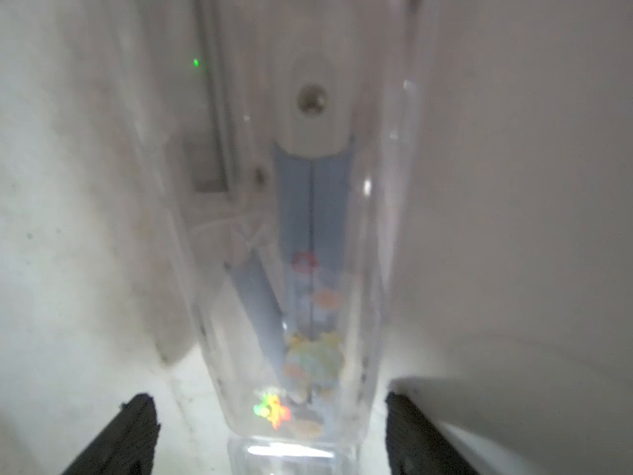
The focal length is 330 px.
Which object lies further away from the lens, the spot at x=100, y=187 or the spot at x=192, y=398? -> the spot at x=192, y=398
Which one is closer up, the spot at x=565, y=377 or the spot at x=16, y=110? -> the spot at x=16, y=110
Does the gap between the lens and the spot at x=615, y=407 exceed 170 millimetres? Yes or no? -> no
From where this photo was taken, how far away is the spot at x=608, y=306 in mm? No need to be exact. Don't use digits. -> sixty-nine millimetres
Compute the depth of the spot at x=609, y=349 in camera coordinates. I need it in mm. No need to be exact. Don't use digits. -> seventy-two millimetres
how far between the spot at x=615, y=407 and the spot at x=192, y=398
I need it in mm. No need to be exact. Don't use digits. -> one hundred thirteen millimetres
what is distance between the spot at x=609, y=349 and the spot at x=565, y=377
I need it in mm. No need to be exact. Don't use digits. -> twelve millimetres
